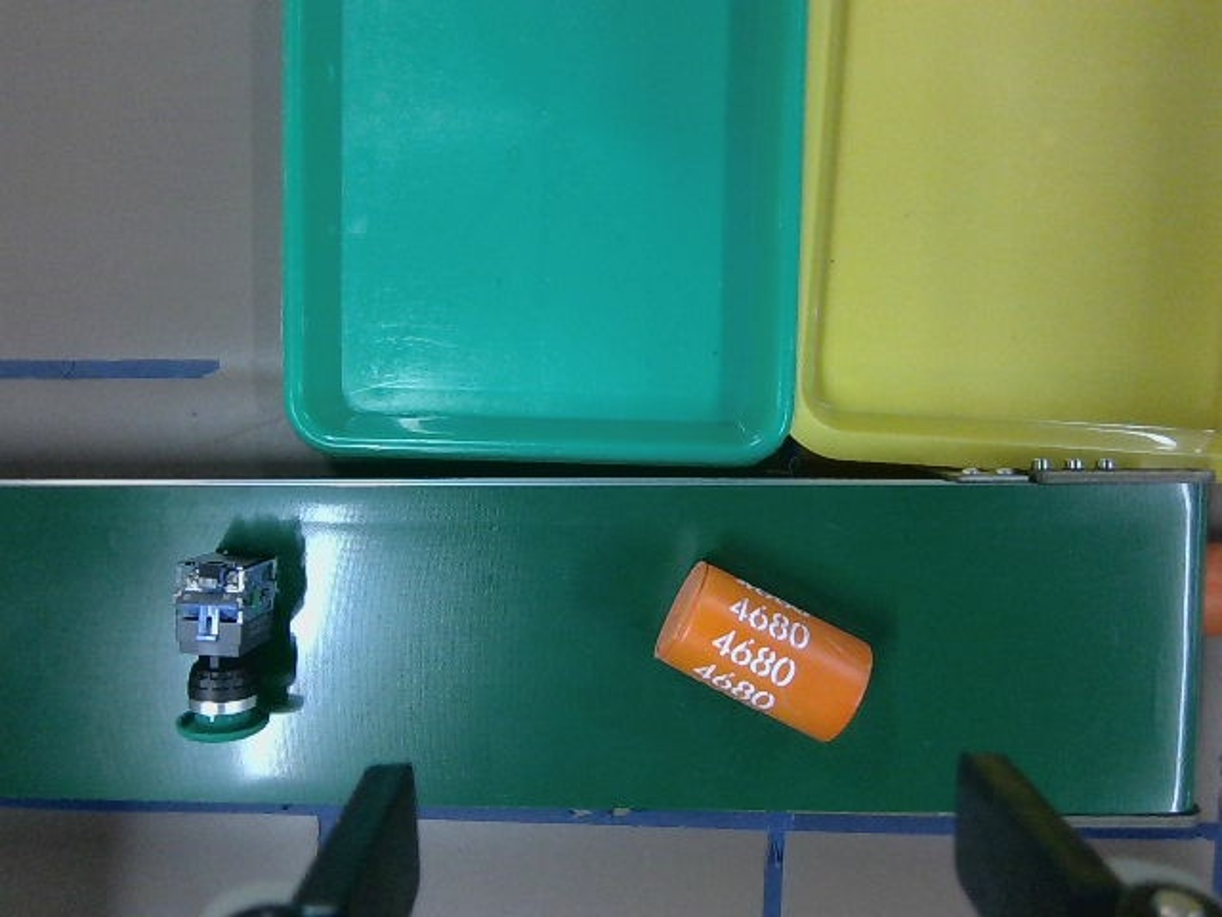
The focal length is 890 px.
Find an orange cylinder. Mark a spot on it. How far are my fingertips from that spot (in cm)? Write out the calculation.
Where the fingertips would meet: pixel (680, 778), depth ~ 16.0 cm
Orange cylinder: pixel (736, 639), depth ~ 36.8 cm
Forward = object depth - fingertip depth = 36.8 - 16.0 = 20.8 cm
Right of the fingertips ~ 3.8 cm
Down from the fingertips ~ 1.7 cm
Straight-line distance = sqrt(forward**2 + right**2 + down**2) = sqrt(20.8**2 + 3.8**2 + 1.7**2) = 21.2 cm
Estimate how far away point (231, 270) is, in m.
0.462
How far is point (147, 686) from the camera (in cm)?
40.9
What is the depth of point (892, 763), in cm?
39.7
